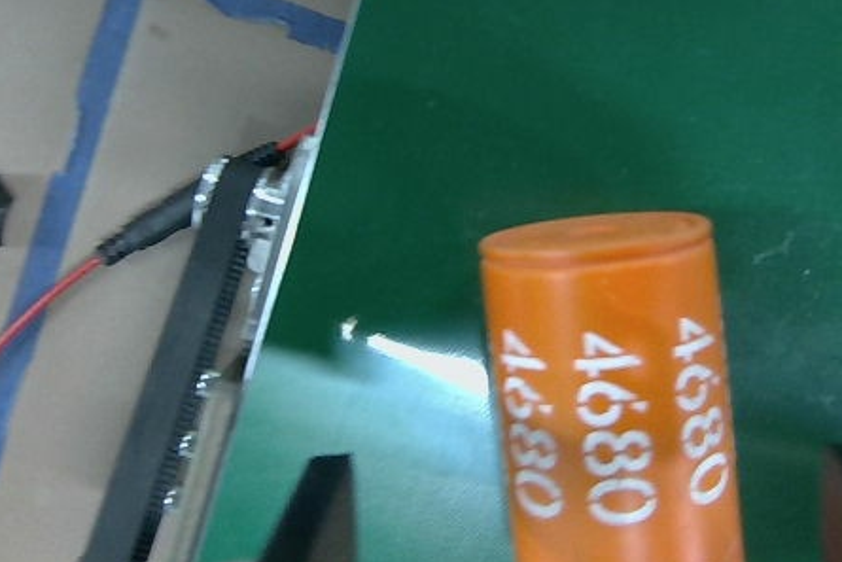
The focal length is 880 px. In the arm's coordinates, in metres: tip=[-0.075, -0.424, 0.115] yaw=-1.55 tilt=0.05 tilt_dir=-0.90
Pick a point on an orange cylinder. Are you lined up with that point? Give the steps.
Orange cylinder: pixel (615, 428)
Going straight down, the gripper lands at: (582, 479)
Error right in the image ≈ 0.005 m
Error up in the image ≈ 0.012 m
Image right, in the arm's axes = (cos(yaw), sin(yaw)) = (cos(-1.55), sin(-1.55)) = (0.021, -1.000)
Image up, in the arm's axes = (-sin(yaw), cos(yaw)) = (1.000, 0.021)
Move = error right × image right + error up × image up = 0.005 × (0.021, -1.000) + 0.012 × (1.000, 0.021) = (0.012, -0.005) m
New position = tip + move = (-0.075, -0.424) + (0.012, -0.005) = (-0.063, -0.429) m
Distance to move = √(0.012² + (-0.005)²) = 0.013 m
Lined up (within 0.02 m)? 0.013 < 0.02, so yes
